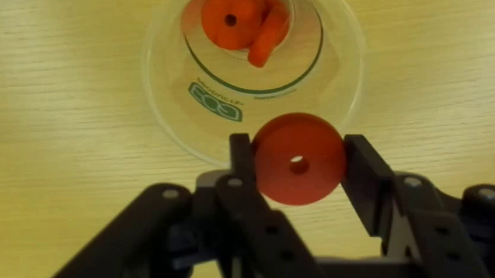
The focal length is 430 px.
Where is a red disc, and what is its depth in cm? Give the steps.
Location: (298, 145)
Edges: (293, 113), (305, 204)
Size in the image = sqrt((305 - 293)^2 + (204 - 113)^2) = 92 px
Physical size ≈ 3.5 cm
Depth = focal length * physical size / size in the image = 430 * 3.5 / 92 = 16.4 cm
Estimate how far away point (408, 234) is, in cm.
9.9
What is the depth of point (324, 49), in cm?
28.6
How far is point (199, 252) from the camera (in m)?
0.119
